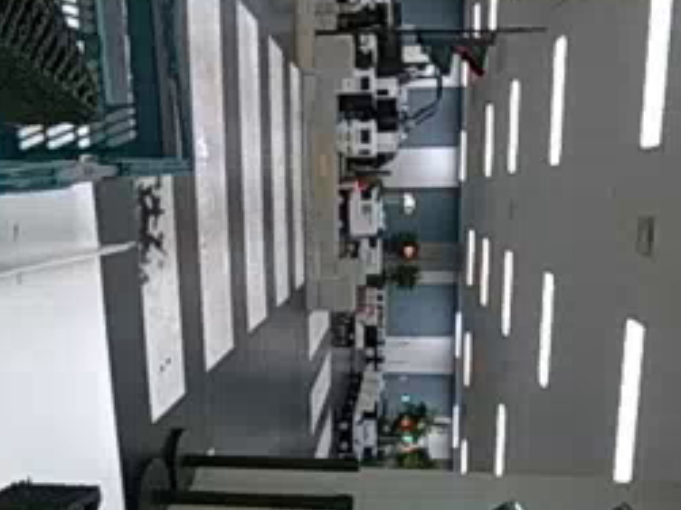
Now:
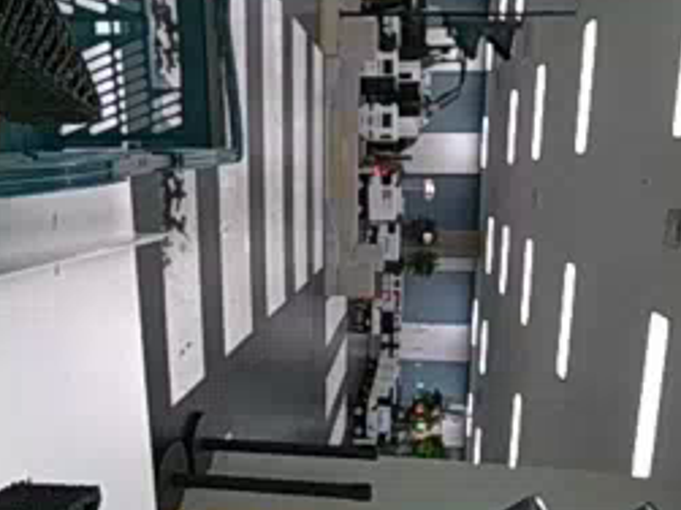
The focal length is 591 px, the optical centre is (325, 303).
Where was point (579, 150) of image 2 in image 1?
[553, 162]
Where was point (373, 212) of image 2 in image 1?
[353, 227]
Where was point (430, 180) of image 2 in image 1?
[409, 194]
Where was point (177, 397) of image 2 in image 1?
[158, 413]
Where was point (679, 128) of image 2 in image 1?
[646, 139]
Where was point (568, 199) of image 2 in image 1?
[544, 210]
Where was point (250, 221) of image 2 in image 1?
[229, 236]
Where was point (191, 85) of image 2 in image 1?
[143, 100]
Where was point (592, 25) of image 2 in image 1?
[562, 41]
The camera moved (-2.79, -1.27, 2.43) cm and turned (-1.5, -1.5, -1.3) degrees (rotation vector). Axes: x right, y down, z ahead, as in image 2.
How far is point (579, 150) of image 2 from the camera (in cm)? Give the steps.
Match in image 1: (553, 162)
Lens distortion: small
With the camera's turn undone = (553, 162) rotated by (1.5, 1.5, 1.3) degrees = (576, 149)
Parallax in x = 576 − 579 = -3 px, too small to triangulate
Depth by eye ≈ 611.2 cm
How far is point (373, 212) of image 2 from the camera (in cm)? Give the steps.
Match in image 1: (353, 227)
Lens distortion: small
With the camera's turn undone = (353, 227) rotated by (1.5, 1.5, 1.3) degrees = (371, 212)
Parallax in x = 371 − 373 = -2 px, too small to triangulate
Depth by eye ≈ 934.7 cm
